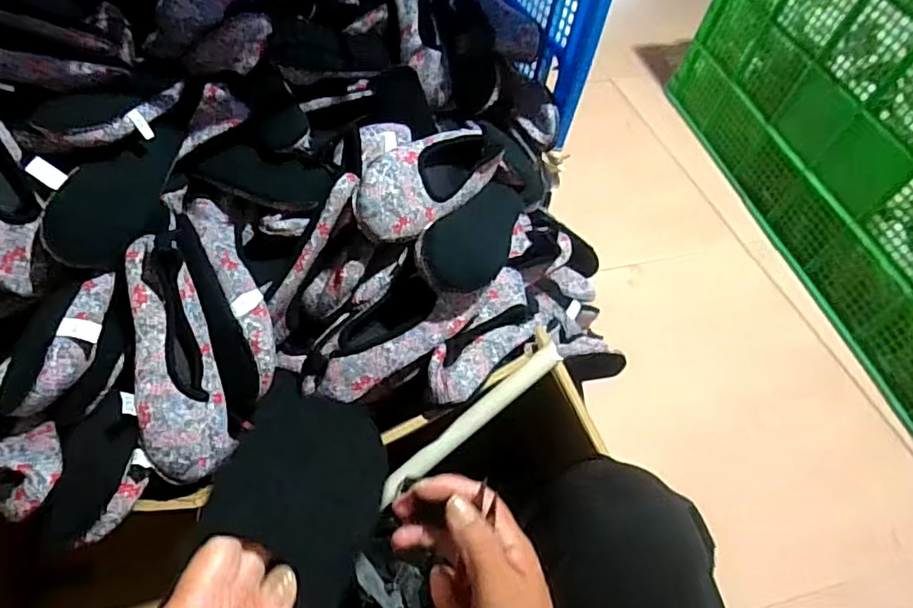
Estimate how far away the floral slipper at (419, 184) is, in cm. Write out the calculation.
Edges: (359, 225), (487, 134)
Physical span across the line of sight ≈ 19.1 cm
Span in pixels = √((487 - 359)² + (225 - 134)²) = 157 px
Focal length ≈ 570 px
Depth = focal length · physical span / span in pixels = 570 · 19.1 / 157 = 69.3 cm
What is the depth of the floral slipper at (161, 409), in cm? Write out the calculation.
Edges: (137, 239), (197, 480)
Physical span across the line of sight ≈ 25.3 cm
Span in pixels = √((197 - 137)² + (480 - 239)²) = 248 px
Depth = focal length · physical span / span in pixels = 570 · 25.3 / 248 = 58.1 cm
